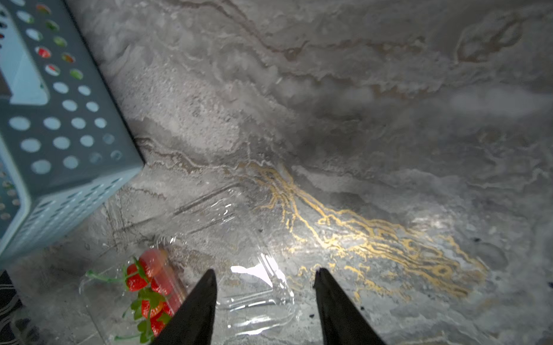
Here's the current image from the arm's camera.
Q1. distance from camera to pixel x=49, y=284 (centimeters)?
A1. Close to 36.0 cm.

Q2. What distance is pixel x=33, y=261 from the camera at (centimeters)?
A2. Estimated at 36.4 cm.

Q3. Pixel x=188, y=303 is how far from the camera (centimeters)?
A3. Its depth is about 7.0 cm.

